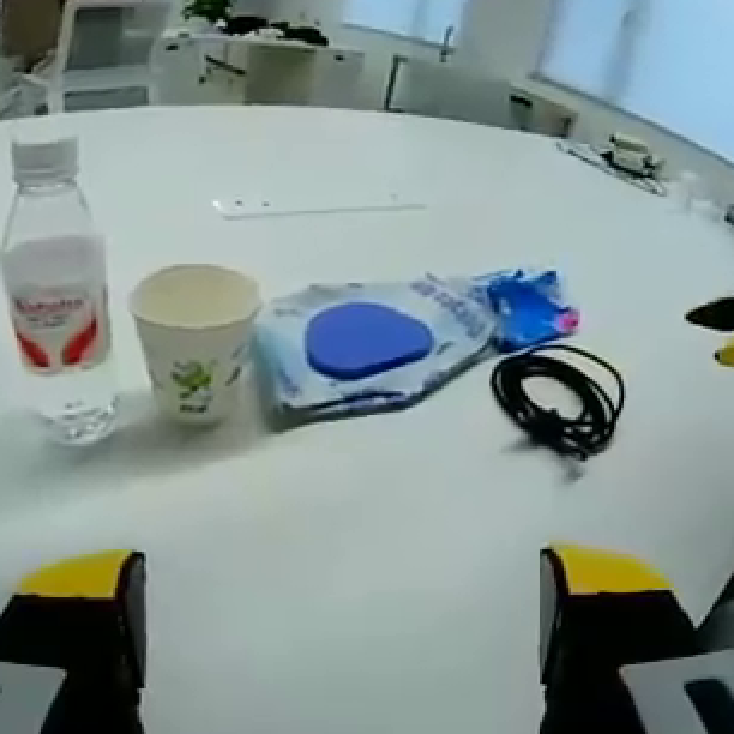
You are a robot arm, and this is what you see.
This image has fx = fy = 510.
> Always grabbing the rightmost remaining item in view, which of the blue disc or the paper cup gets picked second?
The paper cup.
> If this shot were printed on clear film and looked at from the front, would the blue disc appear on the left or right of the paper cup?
Right.
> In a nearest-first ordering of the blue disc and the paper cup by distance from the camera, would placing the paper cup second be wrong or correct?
Wrong.
